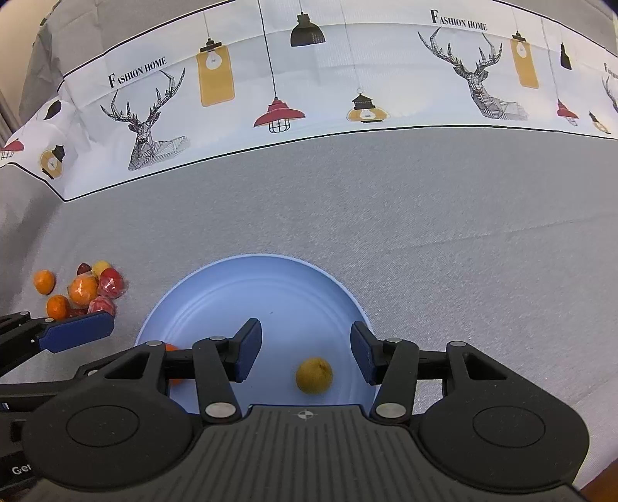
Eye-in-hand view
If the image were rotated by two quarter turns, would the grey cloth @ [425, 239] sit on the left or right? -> left
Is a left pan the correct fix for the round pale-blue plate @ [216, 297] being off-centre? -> yes
